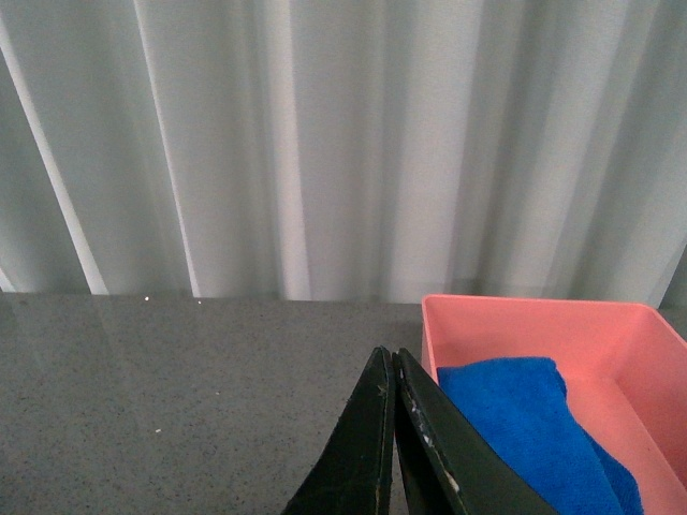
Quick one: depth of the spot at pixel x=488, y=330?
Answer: 46.4 centimeters
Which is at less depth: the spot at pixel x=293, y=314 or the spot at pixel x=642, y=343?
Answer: the spot at pixel x=642, y=343
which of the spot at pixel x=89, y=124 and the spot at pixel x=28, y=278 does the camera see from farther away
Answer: the spot at pixel x=28, y=278
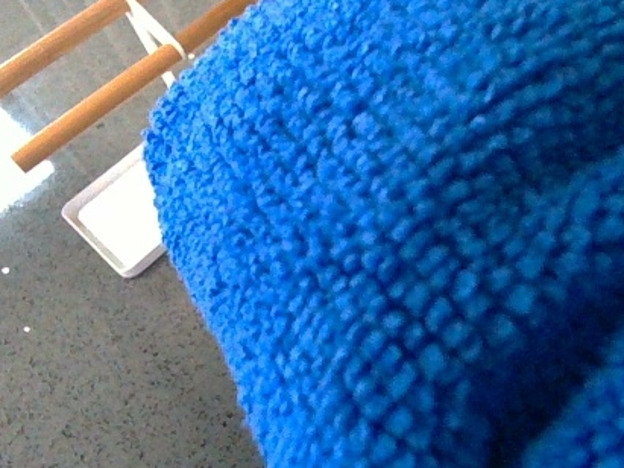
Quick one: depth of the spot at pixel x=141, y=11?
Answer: 38.0 centimeters
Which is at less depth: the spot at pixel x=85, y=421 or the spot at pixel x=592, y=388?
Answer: the spot at pixel x=592, y=388
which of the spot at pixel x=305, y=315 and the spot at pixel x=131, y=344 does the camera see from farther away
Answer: the spot at pixel x=131, y=344
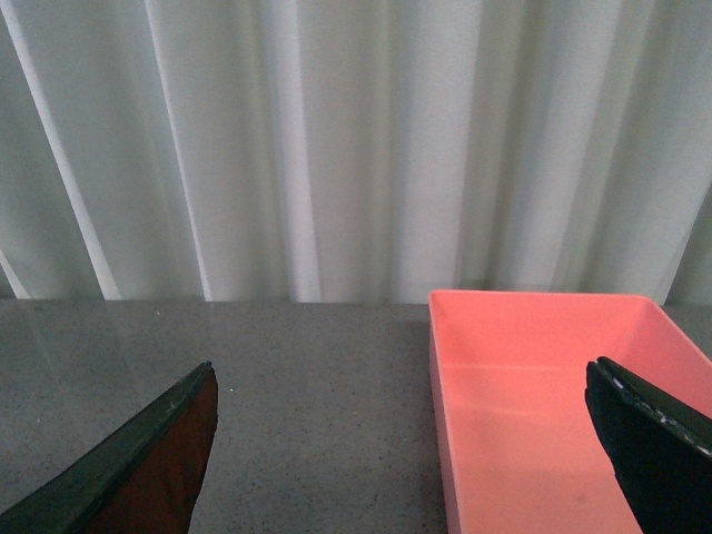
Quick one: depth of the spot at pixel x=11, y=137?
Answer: 57.0 centimeters
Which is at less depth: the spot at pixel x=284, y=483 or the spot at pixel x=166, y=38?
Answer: the spot at pixel x=284, y=483
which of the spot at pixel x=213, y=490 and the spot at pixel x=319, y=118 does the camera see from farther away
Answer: the spot at pixel x=319, y=118
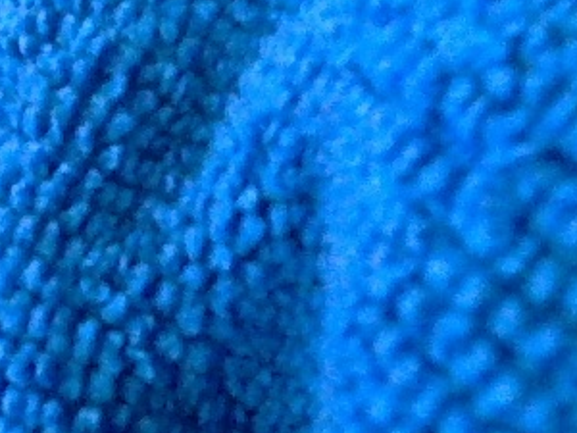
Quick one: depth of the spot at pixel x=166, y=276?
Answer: 6.1 centimeters
